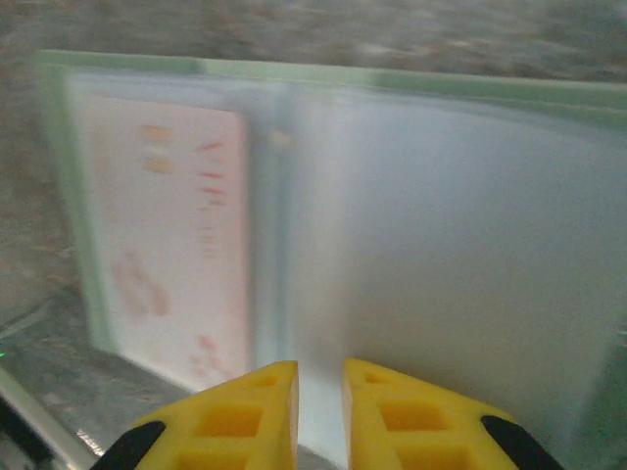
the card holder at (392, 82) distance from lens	7.2cm
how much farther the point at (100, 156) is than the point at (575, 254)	4.2cm
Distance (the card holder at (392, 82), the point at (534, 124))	2.6cm
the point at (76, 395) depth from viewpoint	19.7cm
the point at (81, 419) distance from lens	20.4cm
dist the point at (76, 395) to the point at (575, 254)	23.0cm
